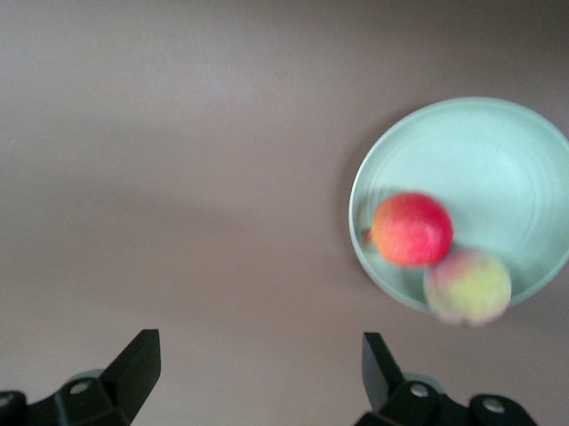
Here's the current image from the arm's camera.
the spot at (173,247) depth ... 18.0 in
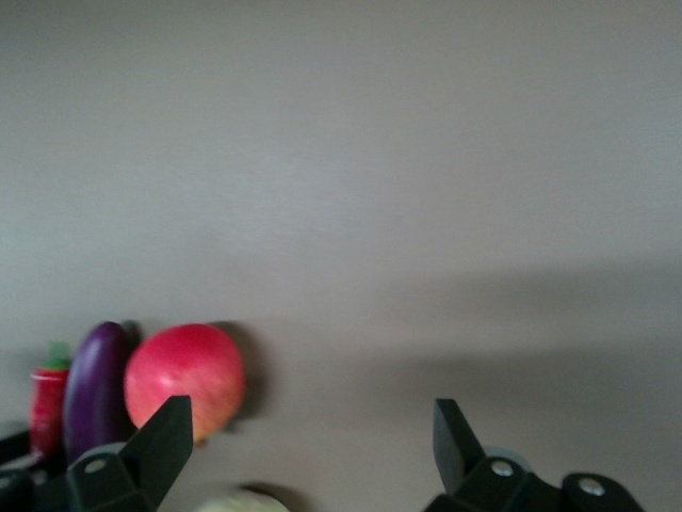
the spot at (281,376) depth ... 12.1 in
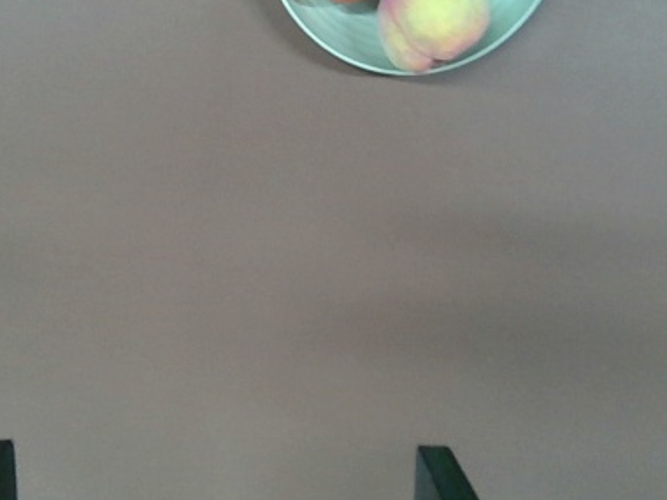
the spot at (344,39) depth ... 20.3 in
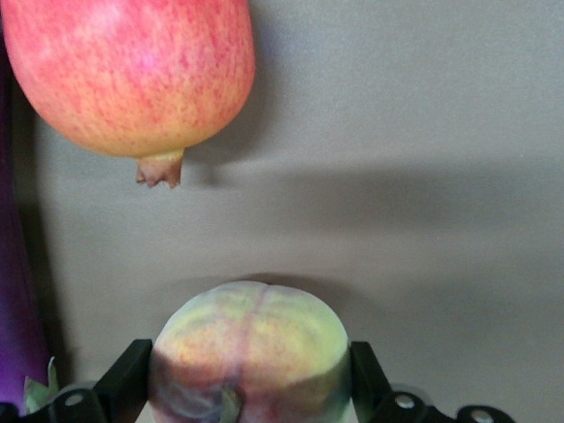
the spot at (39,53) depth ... 3.8 in
